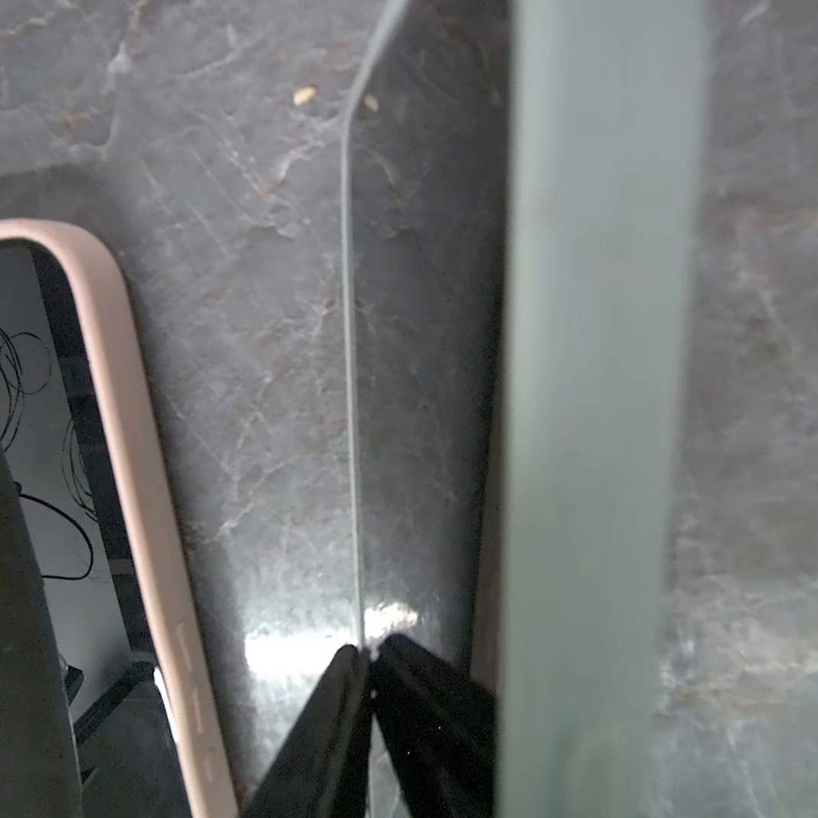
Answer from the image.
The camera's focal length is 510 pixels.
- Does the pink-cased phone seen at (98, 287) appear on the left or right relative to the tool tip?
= left
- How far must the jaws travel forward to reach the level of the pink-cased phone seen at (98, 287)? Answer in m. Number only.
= 0.031
